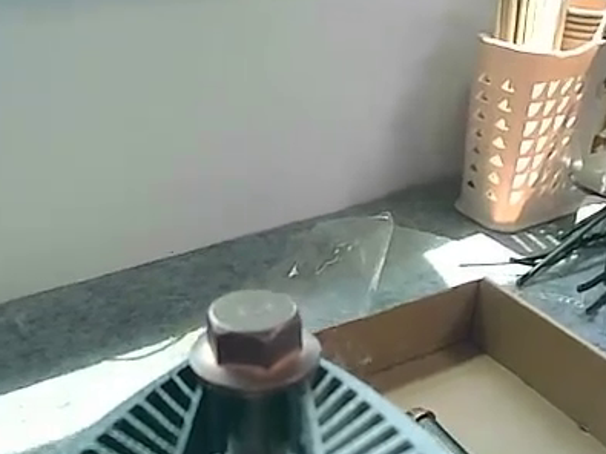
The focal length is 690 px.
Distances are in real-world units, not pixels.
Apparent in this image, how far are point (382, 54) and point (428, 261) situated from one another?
0.184 meters

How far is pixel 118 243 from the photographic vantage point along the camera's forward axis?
534 millimetres

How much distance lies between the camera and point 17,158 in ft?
1.524

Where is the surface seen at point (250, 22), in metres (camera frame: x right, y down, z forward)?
(-0.039, -0.153, 0.524)

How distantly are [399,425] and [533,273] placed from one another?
1.599ft

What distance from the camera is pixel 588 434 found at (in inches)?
15.65

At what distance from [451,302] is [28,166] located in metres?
0.300

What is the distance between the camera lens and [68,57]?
457 mm

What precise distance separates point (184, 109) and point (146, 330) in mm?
169

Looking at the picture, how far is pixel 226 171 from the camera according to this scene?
1.853ft

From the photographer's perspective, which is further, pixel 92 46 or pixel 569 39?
pixel 569 39

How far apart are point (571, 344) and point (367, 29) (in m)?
0.315

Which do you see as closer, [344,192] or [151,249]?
[151,249]

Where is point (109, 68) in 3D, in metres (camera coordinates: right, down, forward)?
(-0.133, -0.109, 0.476)

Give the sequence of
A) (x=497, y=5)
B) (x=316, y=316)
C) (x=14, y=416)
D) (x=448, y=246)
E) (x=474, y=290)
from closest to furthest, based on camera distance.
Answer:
(x=14, y=416) → (x=474, y=290) → (x=316, y=316) → (x=448, y=246) → (x=497, y=5)

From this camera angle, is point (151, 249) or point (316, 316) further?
point (151, 249)

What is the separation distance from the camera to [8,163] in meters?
0.462

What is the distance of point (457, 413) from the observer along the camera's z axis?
16.10 inches

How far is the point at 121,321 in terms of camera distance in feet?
1.582

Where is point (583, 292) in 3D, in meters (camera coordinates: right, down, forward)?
(0.213, 0.050, 0.537)

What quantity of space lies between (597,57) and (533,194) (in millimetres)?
124

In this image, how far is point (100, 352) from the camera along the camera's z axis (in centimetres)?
44.9

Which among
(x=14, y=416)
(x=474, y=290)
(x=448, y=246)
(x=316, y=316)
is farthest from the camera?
(x=448, y=246)
